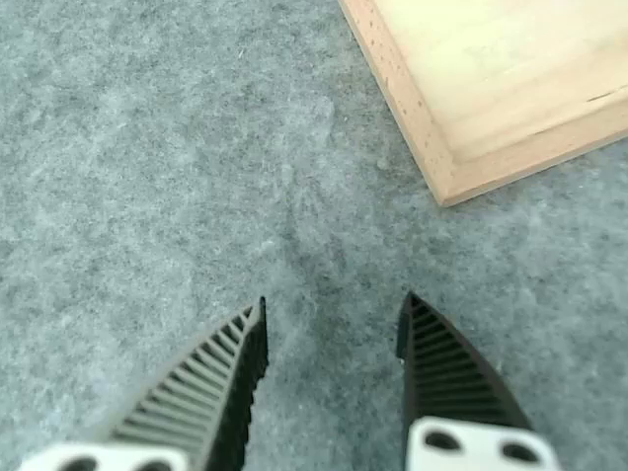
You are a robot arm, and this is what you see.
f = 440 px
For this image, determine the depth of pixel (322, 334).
The camera is 15.0 centimetres from pixel (322, 334).
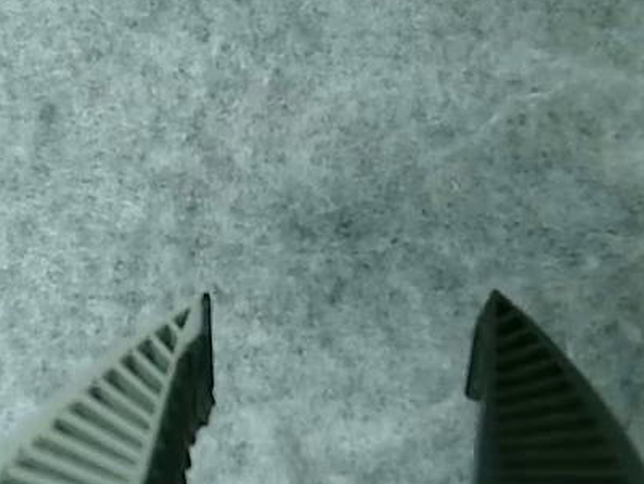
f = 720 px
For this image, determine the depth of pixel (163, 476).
The camera is 9.2 centimetres from pixel (163, 476).
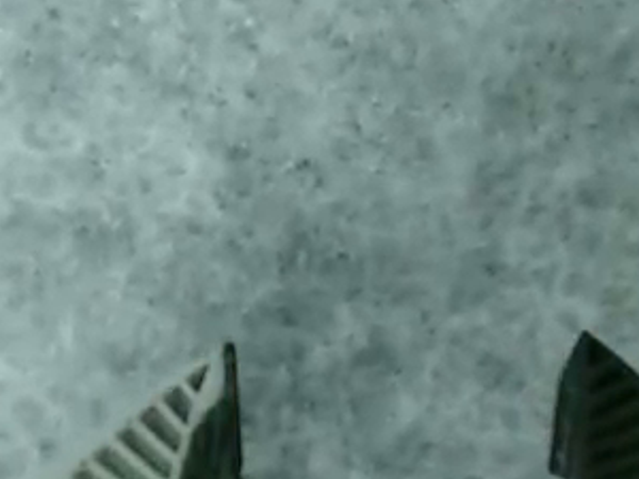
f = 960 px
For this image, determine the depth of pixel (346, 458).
The camera is 12.9 centimetres from pixel (346, 458).
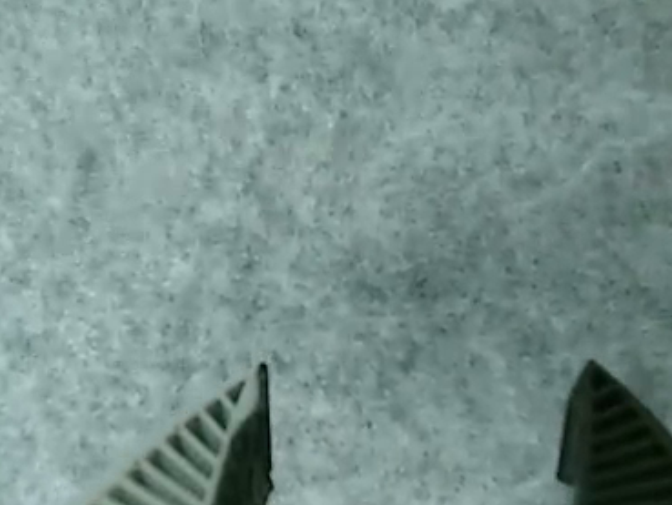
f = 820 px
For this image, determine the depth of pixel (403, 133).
The camera is 16.6 centimetres from pixel (403, 133).
